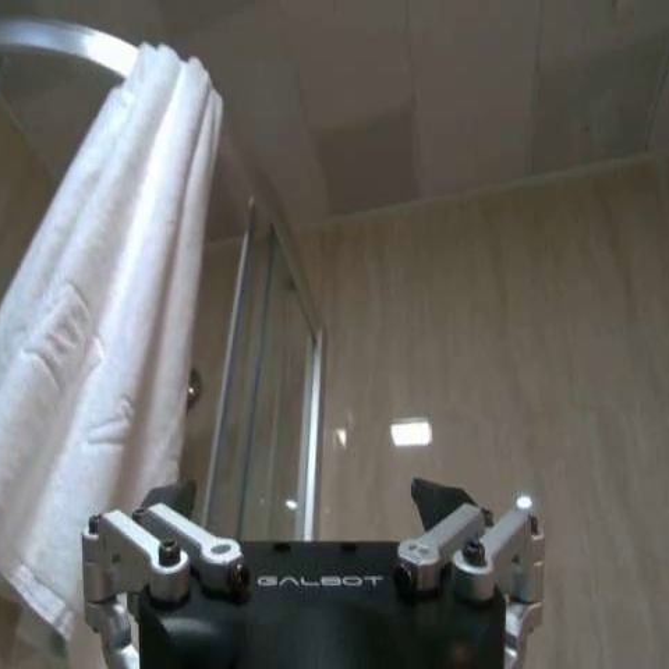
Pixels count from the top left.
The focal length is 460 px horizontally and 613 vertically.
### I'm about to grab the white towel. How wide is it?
approx. 28.0cm

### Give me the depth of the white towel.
approx. 48.8cm

